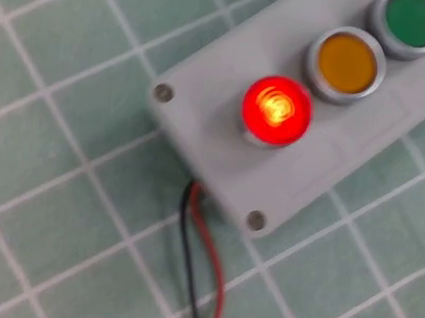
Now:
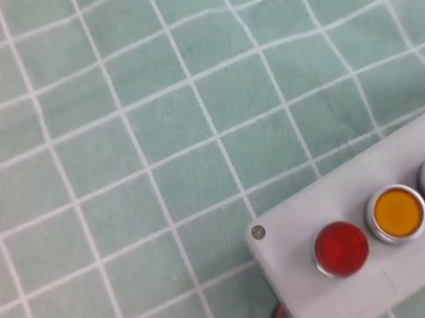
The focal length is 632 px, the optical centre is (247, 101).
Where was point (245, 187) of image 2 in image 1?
[140, 42]
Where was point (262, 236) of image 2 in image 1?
[169, 98]
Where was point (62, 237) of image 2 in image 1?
out of view
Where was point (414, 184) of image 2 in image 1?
[364, 27]
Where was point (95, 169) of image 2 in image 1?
out of view
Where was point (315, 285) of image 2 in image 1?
[241, 155]
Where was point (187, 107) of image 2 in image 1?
out of view
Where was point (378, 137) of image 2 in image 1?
out of view
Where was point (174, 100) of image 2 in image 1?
out of view
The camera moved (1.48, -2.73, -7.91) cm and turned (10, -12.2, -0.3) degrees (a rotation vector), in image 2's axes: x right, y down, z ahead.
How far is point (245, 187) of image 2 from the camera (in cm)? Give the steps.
Same point in image 1: (140, 42)
Lens distortion: small
With the camera's turn undone = (140, 42) rotated by (-10, 12.2, 0.3) degrees = (276, 153)
Parallax in y = 153 - 187 = -34 px
Pixels from centre = 153 - 101 = 52 px
Depth = (focal length × move down - pixels from centre × move ahead) / parallax = (632 × (-2.73) - 52 × (-7.91)) / (-34) = (-1725.36 - (-411.32)) / (-34) = -1314.04 / (-34) = 38.6 cm
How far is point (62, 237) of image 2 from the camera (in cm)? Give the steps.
Same point in image 1: out of view, so can't triangulate
Estimated depth ≈ 38.5 cm
